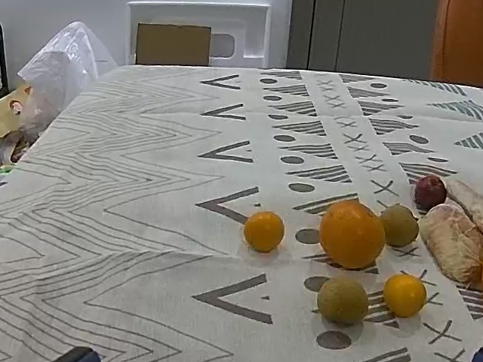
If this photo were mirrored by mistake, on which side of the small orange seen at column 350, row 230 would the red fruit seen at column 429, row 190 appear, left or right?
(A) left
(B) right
A
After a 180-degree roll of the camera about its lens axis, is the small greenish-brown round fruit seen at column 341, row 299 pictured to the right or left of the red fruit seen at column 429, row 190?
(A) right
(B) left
A
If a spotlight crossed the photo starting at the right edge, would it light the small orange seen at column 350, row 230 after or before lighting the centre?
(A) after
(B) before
B
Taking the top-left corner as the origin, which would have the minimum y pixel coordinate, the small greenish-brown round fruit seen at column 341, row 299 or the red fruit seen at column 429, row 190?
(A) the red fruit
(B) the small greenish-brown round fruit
A
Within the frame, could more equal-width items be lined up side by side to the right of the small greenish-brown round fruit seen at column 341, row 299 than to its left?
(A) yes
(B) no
B
